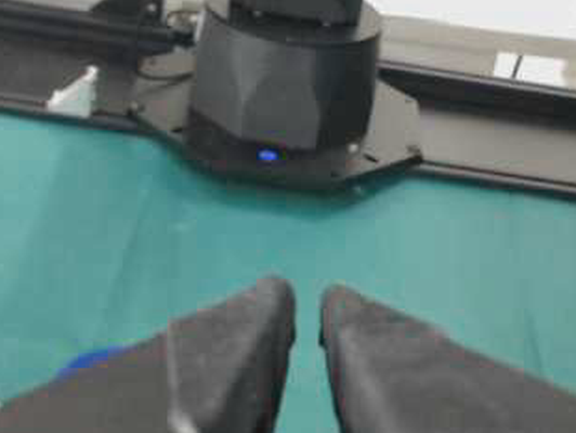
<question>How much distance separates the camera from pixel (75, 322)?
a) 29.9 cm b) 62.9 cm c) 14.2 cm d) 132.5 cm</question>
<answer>b)</answer>
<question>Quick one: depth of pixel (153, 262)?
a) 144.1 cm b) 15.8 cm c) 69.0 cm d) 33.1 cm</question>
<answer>c)</answer>
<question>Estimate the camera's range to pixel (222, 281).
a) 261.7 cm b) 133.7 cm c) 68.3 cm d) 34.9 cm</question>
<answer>c)</answer>
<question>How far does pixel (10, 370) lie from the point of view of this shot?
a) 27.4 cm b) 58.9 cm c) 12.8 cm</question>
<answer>b)</answer>
